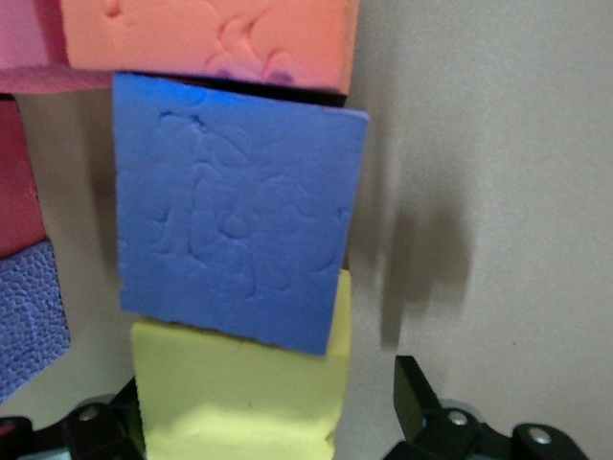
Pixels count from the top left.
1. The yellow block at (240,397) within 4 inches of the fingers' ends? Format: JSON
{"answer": true}
